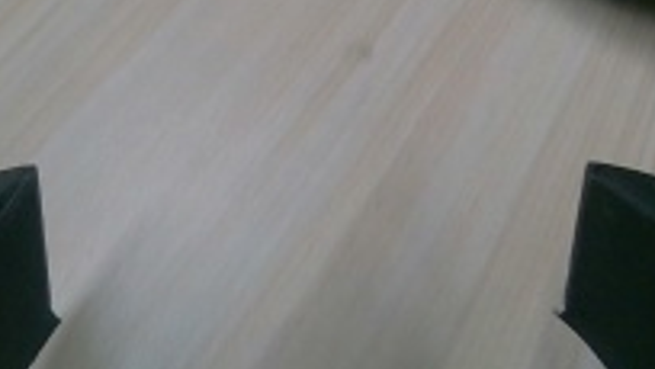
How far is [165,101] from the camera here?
139 mm

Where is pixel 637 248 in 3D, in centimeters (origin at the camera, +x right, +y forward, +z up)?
(3.6, 8.8, -0.8)

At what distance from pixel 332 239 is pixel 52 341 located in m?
0.053

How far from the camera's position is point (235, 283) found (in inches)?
4.94

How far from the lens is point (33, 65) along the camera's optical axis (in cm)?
13.6

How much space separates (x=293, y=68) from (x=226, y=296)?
0.053m

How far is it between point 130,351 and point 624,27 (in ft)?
0.447

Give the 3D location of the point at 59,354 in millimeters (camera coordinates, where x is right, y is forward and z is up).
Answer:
(-45, 113, -29)

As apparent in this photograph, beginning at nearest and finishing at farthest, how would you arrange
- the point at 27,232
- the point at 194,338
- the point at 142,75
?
the point at 27,232 → the point at 194,338 → the point at 142,75

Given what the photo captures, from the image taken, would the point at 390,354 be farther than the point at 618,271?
Yes

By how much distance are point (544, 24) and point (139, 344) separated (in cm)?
11.8

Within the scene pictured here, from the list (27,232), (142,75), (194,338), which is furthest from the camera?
(142,75)

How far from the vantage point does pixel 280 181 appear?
137 mm

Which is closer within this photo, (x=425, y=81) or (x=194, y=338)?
(x=194, y=338)

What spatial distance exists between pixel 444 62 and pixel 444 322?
0.194 ft

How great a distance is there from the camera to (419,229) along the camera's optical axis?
13.8 cm

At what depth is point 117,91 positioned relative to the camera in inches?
5.43

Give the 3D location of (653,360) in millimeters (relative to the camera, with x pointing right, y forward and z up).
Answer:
(37, 87, -20)

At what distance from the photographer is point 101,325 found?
0.117 metres

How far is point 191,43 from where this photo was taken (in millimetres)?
147

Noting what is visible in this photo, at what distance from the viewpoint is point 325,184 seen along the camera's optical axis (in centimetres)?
13.8
